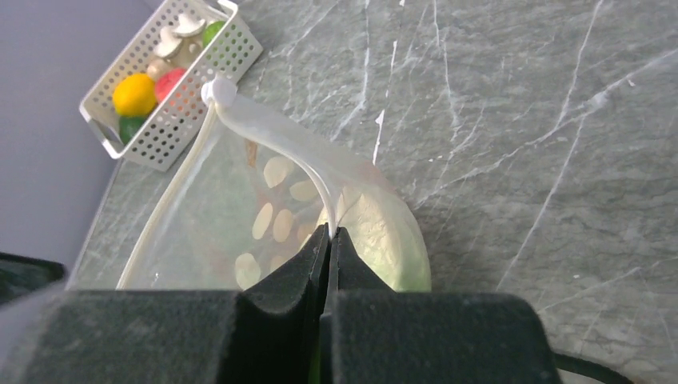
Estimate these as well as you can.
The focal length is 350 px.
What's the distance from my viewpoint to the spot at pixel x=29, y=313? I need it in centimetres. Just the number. 58.3
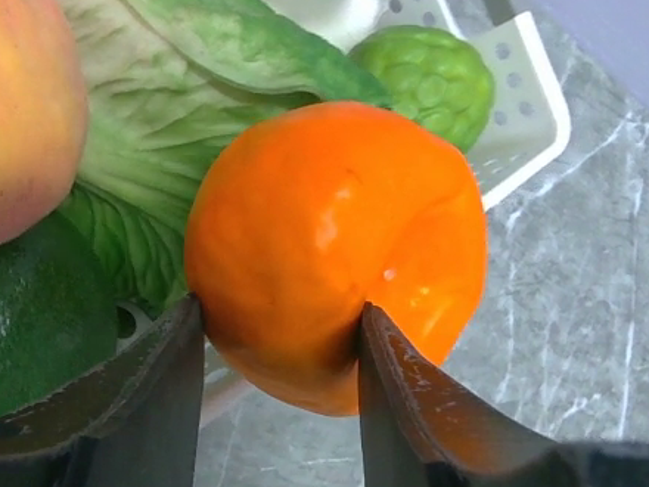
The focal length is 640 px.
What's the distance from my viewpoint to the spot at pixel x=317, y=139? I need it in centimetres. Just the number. 13.3
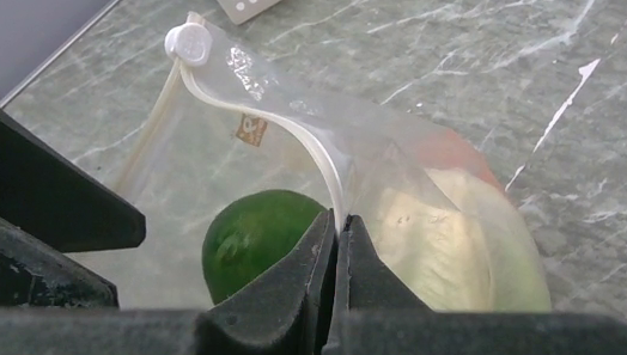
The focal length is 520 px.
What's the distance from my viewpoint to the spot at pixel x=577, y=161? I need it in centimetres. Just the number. 36.1
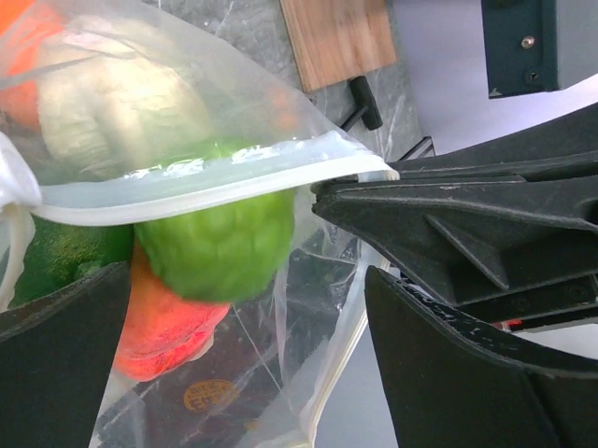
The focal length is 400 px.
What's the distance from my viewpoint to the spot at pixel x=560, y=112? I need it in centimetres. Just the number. 60.0
